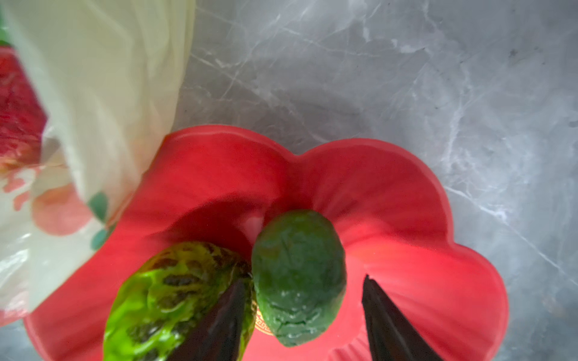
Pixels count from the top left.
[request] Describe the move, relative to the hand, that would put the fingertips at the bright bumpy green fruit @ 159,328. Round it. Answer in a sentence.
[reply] Shift 6 centimetres to the left, 0 centimetres down and 1 centimetre back.
